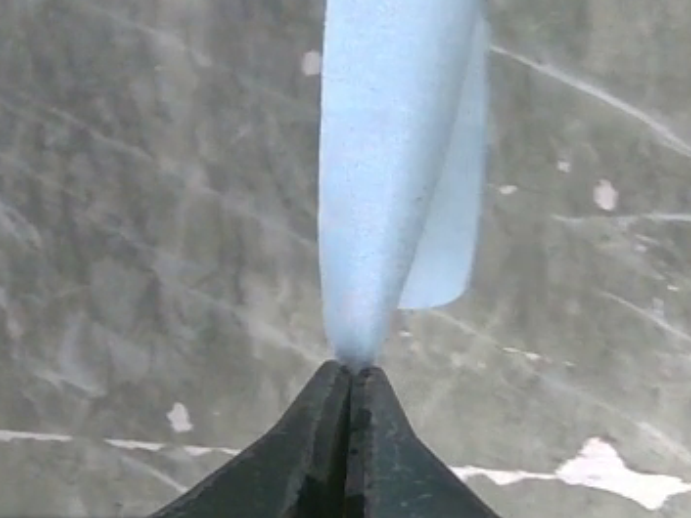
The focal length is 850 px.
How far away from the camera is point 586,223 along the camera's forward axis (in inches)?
9.72

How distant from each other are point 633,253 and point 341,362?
0.137m

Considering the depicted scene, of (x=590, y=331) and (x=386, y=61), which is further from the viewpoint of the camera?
(x=590, y=331)

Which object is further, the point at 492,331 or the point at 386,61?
the point at 492,331

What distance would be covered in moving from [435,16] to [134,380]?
153mm

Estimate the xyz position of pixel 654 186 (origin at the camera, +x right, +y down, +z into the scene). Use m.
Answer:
(0.091, -0.021, 0.246)

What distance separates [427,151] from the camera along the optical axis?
15.2 centimetres

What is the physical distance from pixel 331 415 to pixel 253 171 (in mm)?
150

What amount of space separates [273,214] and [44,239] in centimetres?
6.9

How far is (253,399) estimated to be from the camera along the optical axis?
9.94 inches

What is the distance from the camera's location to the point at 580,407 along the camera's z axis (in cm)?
24.6

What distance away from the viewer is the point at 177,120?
0.256 m

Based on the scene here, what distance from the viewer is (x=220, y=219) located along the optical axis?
254 millimetres

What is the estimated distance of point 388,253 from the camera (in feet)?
0.486

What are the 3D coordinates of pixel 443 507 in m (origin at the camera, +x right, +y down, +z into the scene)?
(0.010, 0.025, 0.083)

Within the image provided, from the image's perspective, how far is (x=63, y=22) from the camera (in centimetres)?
25.9

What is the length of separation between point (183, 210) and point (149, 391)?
0.181 feet

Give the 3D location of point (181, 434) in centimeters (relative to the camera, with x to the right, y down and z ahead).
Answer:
(-4.9, 5.3, 25.4)

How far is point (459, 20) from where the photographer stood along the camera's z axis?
15.5 cm

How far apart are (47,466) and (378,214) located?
0.160 m
